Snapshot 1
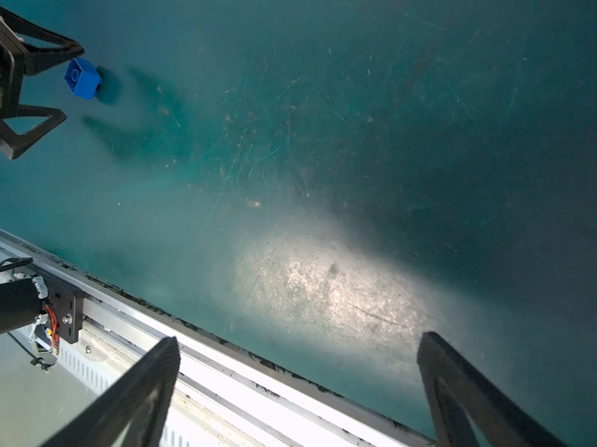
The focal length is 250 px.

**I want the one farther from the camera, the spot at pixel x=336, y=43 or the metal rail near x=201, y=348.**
the metal rail near x=201, y=348

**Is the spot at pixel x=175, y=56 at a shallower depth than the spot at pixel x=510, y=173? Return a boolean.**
false

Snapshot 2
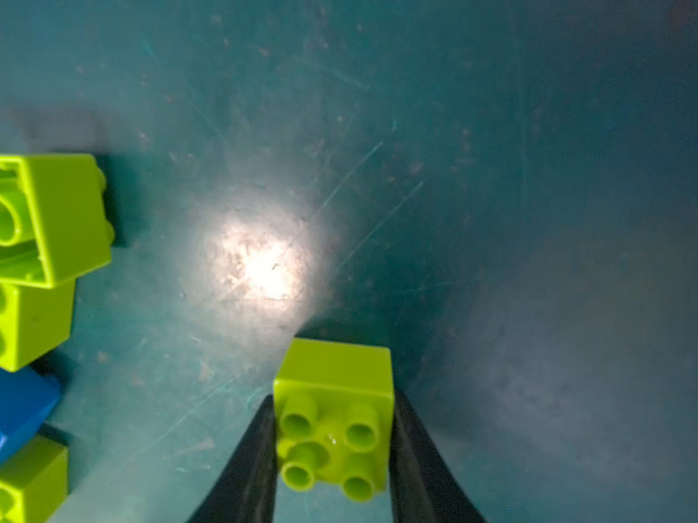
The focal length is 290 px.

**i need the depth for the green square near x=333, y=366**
approximately 9cm

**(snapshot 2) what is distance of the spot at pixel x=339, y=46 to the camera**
approximately 7cm

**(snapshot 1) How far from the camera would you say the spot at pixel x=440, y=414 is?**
approximately 9cm

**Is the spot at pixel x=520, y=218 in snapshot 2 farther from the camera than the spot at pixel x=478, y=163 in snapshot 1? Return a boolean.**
false

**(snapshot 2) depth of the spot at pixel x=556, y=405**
approximately 10cm

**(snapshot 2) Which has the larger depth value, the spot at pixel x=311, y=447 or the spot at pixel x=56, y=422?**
the spot at pixel x=56, y=422

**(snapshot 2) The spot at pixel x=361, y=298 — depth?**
approximately 9cm

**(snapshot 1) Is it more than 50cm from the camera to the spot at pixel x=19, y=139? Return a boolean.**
false

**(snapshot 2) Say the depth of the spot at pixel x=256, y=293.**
approximately 9cm

